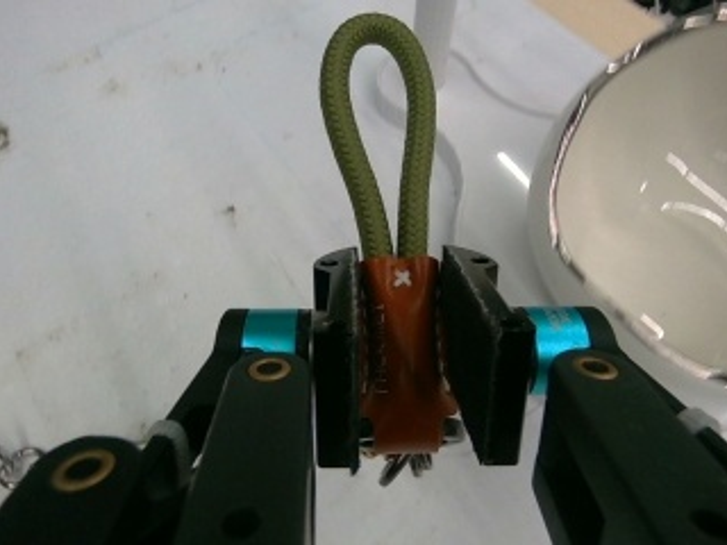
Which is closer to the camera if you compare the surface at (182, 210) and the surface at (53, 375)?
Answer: the surface at (53, 375)
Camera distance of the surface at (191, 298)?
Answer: approximately 23.5cm
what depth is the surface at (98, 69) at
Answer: approximately 30.9cm
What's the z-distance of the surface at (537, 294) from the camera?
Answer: approximately 22.2cm
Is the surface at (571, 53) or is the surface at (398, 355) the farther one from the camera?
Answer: the surface at (571, 53)
